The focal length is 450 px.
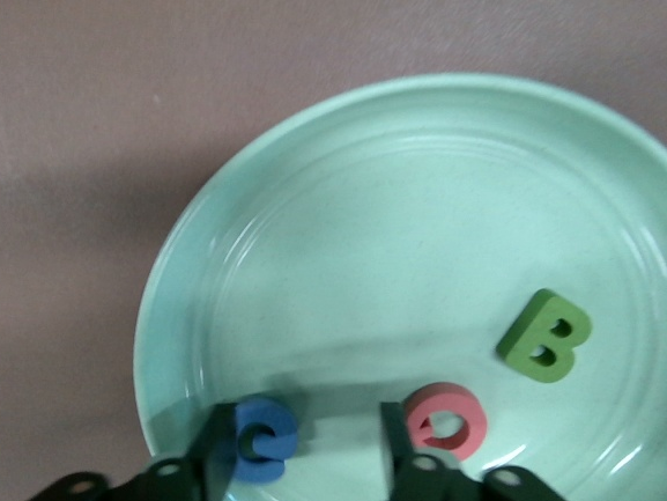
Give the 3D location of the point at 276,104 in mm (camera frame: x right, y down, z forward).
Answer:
(-19, -48, 148)

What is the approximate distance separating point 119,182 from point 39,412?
101 mm

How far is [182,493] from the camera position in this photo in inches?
4.04

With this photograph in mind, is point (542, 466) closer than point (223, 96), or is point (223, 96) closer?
point (223, 96)

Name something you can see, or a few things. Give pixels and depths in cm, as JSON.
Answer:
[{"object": "plate", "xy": [427, 248], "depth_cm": 15.7}, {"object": "blue letter", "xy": [262, 439], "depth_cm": 16.5}, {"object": "pink letter", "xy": [449, 419], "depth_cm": 17.3}]

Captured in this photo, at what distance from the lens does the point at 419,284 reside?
160 millimetres

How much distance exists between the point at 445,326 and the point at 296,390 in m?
0.061

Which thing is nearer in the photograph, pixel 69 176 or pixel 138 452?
pixel 69 176

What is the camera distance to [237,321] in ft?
0.531

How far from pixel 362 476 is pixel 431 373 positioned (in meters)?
0.054

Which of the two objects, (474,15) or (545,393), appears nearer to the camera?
(474,15)

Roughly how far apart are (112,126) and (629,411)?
0.213m

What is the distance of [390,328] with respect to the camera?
0.164 m

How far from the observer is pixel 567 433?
0.569 ft

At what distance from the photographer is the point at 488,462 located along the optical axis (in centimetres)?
17.8

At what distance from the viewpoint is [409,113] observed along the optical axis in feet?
0.447

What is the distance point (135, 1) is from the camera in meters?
0.140

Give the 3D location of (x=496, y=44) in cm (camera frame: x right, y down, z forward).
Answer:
(5.2, -6.5, 14.2)
